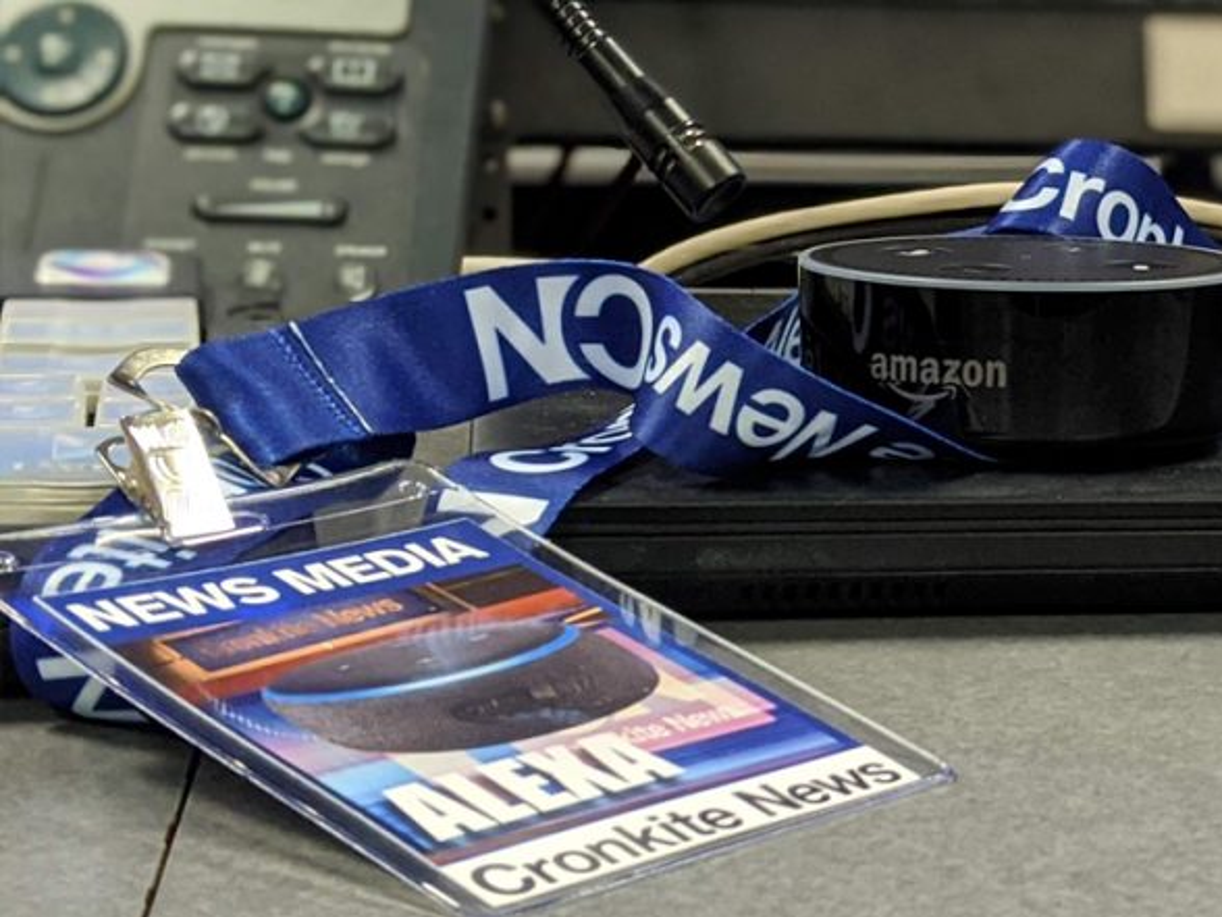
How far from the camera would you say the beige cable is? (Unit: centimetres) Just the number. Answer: 79.8
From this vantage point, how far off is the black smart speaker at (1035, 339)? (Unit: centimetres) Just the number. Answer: 63.2
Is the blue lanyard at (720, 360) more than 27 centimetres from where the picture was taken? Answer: yep
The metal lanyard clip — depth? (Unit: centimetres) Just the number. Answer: 61.3
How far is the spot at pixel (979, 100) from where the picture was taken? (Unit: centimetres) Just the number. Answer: 106.6
